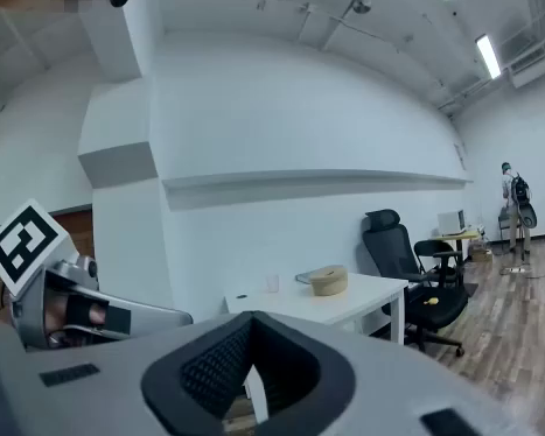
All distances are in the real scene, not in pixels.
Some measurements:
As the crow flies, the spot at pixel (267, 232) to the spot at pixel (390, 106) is 231cm.
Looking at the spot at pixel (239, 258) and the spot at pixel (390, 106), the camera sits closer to the spot at pixel (239, 258).
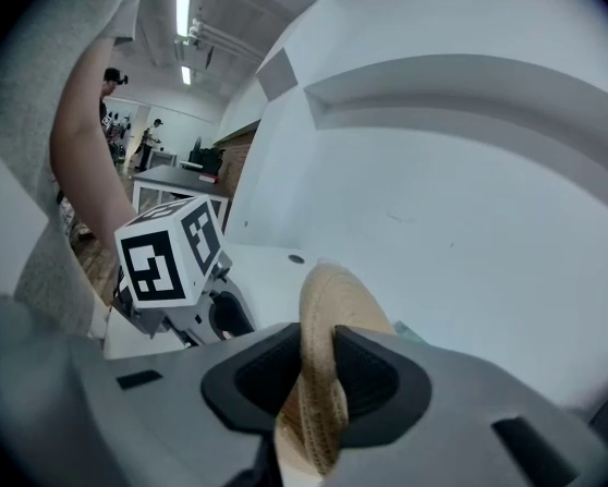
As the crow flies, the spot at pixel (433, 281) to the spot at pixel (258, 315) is 43cm.
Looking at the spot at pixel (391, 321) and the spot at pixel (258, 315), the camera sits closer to the spot at pixel (258, 315).
